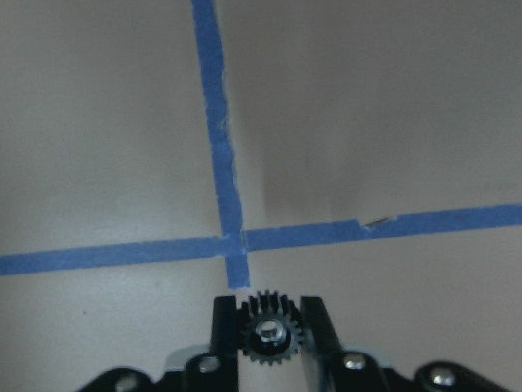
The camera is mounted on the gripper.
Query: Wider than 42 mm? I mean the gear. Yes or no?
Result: no
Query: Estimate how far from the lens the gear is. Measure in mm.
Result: 139 mm
